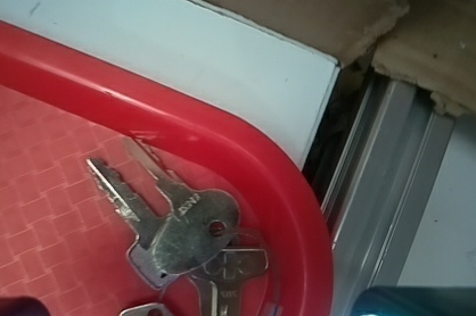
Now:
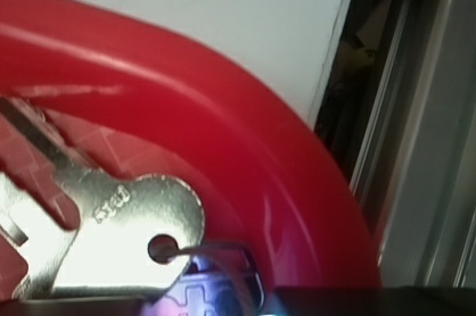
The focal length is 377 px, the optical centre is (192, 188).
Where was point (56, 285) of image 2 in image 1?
[154, 245]
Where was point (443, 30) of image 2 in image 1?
[382, 117]
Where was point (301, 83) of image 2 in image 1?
[298, 139]
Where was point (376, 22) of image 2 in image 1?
[348, 103]
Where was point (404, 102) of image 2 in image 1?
[356, 157]
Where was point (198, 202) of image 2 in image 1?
[237, 206]
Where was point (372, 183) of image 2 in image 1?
[334, 202]
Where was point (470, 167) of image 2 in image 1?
[391, 197]
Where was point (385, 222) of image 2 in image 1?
[338, 224]
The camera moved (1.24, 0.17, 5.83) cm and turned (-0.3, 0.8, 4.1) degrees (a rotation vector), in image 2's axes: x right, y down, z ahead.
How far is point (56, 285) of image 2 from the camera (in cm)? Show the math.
Match in image 1: (154, 245)
Lens distortion: small
With the camera's turn undone = (154, 245) rotated by (0.3, -0.8, -4.1) degrees = (153, 246)
Parallax in x = 153 - 56 = 97 px
Pixels from centre = 153 - 192 = -39 px
Depth = (focal length · move right - pixels from centre · move ahead) / parallax = (377 · 1.24 - (-39) · 5.83) / 97 = (467.48 - (-227.37)) / 97 = 694.85 / 97 = 7.2 cm
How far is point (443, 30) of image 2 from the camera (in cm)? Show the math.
Match in image 1: (382, 117)
Lens distortion: too large to triangulate
Depth by eye ≈ 7.2 cm
